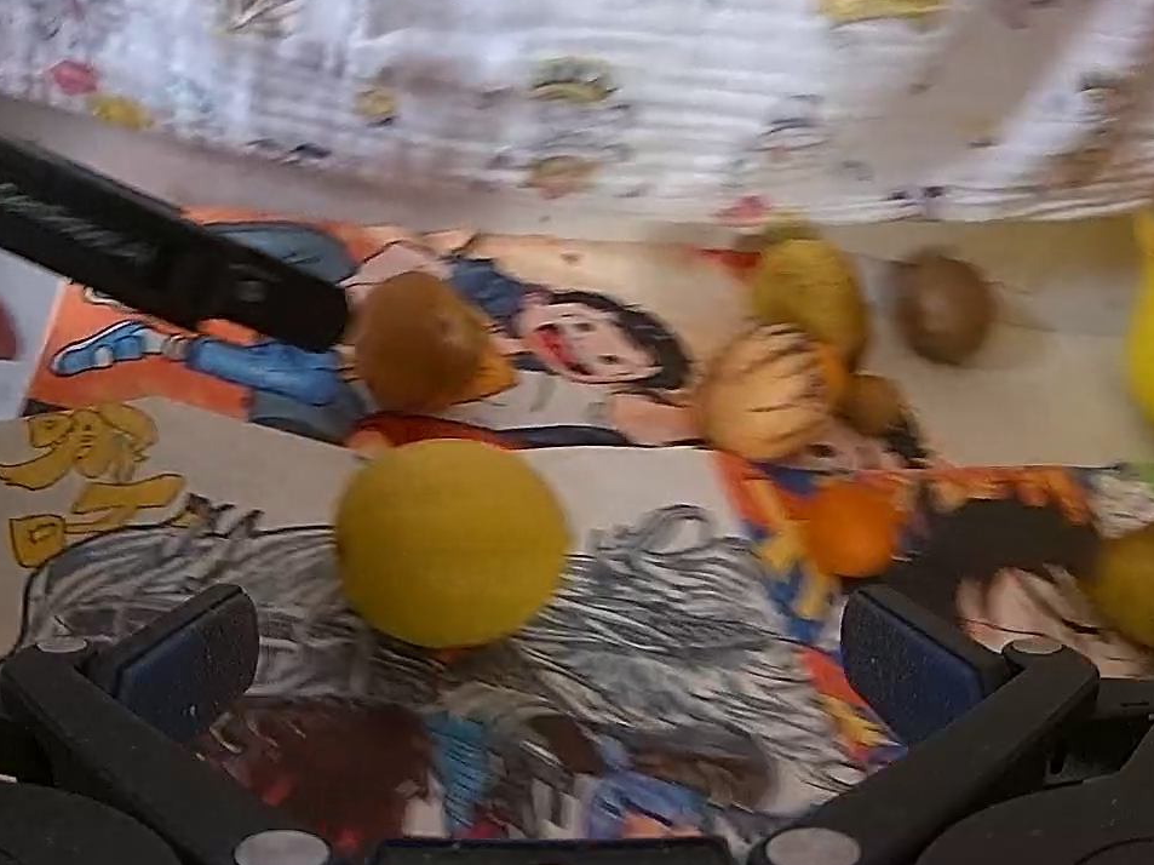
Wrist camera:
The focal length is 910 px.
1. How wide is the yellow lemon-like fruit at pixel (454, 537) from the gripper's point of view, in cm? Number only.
5.8
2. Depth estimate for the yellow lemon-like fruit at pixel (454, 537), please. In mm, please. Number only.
213
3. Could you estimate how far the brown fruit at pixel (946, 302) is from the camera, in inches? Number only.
17.4
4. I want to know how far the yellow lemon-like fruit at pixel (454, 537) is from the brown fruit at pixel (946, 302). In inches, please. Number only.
13.2
